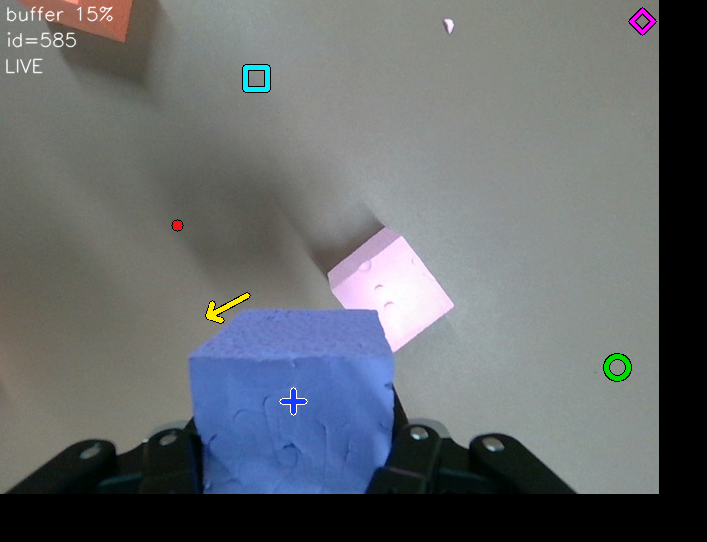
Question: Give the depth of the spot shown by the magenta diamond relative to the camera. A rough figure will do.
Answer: 12 inches

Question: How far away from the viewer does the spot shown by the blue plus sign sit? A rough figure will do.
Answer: 5 inches

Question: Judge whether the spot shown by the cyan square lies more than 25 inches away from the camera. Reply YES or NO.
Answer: NO

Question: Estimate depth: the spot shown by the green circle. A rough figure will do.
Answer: 13 inches

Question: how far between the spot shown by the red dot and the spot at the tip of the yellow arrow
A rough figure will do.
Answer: 3 inches

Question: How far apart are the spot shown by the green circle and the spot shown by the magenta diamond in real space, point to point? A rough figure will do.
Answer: 11 inches

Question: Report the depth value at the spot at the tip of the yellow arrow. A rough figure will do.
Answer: 13 inches

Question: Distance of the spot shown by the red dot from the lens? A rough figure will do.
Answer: 12 inches

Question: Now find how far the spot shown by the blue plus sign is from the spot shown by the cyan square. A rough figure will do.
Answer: 10 inches

